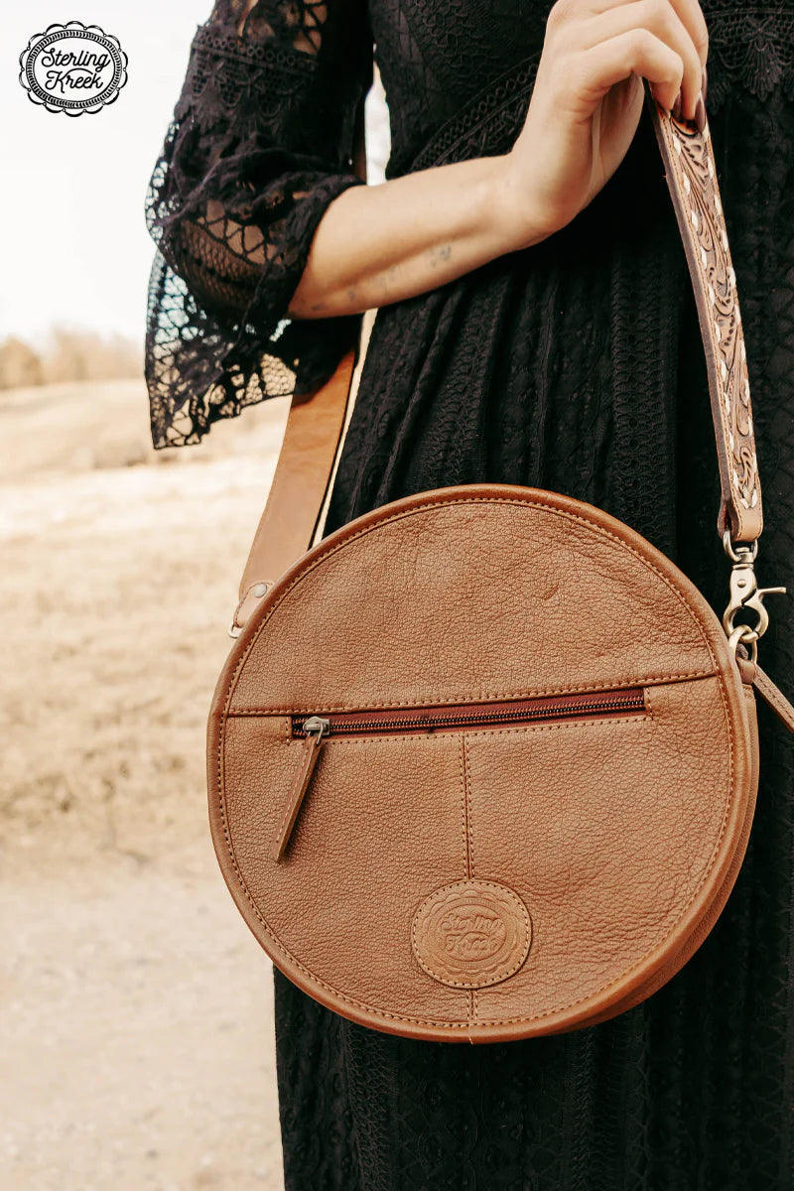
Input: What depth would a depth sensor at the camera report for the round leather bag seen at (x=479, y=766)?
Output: Approximately 0.776 m.
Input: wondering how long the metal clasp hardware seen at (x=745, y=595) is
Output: I'd say 0.061 m.
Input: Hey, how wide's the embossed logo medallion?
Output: About 0.059 m, judging by the image.
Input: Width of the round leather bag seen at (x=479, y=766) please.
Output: About 0.267 m.
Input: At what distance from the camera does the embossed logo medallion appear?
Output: It's 0.761 m away.
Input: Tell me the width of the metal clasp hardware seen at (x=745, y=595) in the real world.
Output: Somewhere near 0.026 m.
